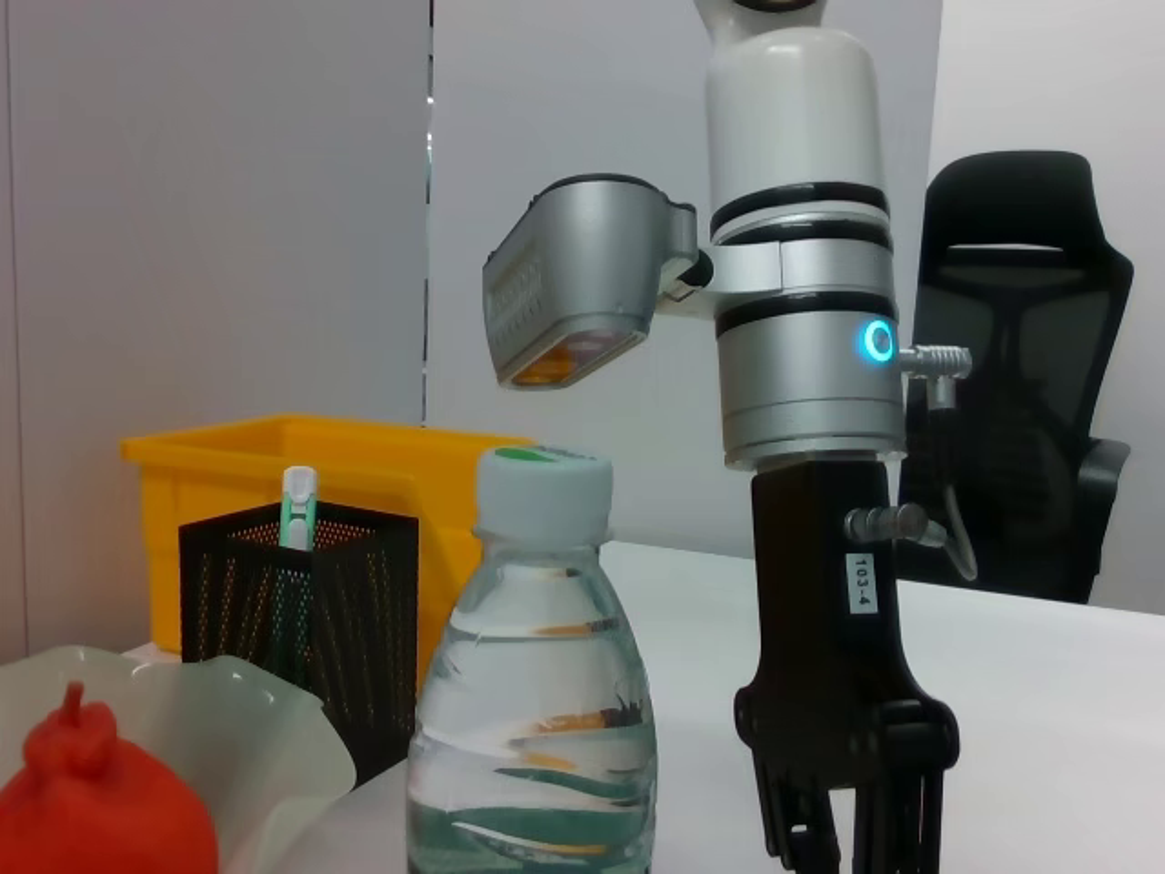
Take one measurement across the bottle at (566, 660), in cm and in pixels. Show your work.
True span ≈ 4.9 cm
Opposite edges: (432, 660), (641, 660)
Apparent span = 641 − 432 = 209 px
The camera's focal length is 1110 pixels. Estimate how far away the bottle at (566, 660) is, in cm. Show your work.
Depth = focal length × true span / apparent span = 1110 × 4.9 / 209 = 26.0 cm
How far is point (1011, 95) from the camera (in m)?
2.23
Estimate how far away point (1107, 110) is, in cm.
219.2
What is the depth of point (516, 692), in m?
0.24
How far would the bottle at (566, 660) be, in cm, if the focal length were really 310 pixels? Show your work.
Depth = focal length × true span / apparent span = 310 × 4.9 / 209 = 7.3 cm
